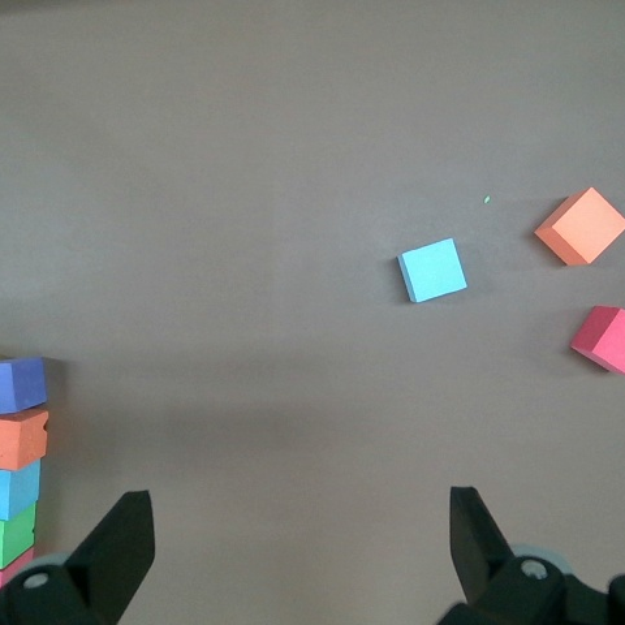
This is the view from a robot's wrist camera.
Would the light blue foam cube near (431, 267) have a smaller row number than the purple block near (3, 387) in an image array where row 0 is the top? Yes
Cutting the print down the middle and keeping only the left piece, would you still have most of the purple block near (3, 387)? Yes
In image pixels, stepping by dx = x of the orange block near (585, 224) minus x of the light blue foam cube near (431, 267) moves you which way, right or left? Right
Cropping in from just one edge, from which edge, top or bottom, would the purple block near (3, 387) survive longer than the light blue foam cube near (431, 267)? Top
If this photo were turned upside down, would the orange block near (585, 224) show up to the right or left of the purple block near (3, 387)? Left
